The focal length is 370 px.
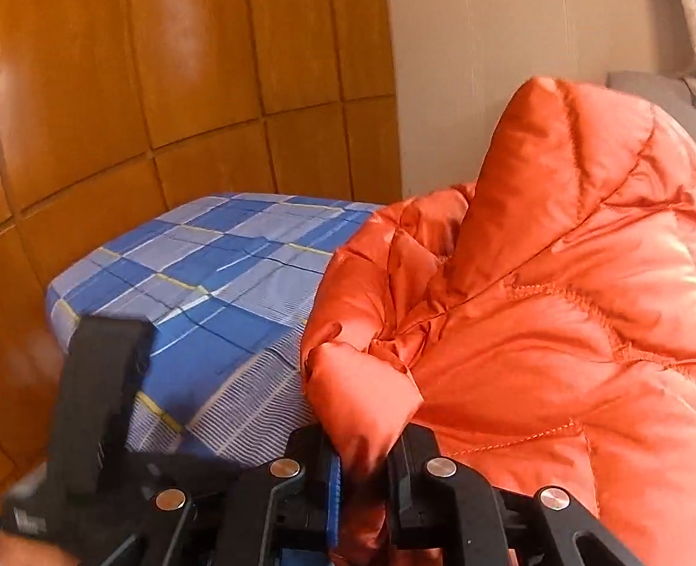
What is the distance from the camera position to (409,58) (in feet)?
4.665

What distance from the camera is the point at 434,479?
0.069 meters

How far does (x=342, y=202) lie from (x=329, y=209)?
3.6 centimetres

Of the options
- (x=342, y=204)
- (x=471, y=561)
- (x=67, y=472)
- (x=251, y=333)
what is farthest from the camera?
(x=342, y=204)

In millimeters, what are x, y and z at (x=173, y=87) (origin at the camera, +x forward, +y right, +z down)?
(827, -474, -537)

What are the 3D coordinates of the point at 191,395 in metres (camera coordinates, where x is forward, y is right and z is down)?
(0.324, -0.152, 0.107)

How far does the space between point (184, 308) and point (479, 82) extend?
139.9 centimetres

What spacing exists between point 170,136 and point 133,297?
574 millimetres

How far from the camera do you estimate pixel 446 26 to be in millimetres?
1230

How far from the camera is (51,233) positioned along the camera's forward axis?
0.691 meters

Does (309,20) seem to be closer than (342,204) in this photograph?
No

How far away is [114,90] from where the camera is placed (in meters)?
0.704

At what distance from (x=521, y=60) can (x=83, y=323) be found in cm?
153.1

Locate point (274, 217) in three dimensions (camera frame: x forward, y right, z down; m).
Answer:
(0.718, -0.146, -0.131)

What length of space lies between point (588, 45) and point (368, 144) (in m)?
1.005

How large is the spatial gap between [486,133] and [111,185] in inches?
53.70

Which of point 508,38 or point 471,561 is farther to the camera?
point 508,38

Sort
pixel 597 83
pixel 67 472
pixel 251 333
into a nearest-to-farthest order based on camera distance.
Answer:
pixel 67 472
pixel 251 333
pixel 597 83

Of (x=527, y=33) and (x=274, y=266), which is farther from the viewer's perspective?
(x=527, y=33)

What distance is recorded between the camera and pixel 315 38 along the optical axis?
1110mm

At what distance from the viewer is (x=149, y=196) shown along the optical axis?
88.6cm

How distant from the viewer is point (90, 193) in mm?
752

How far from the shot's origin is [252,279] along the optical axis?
50.5cm
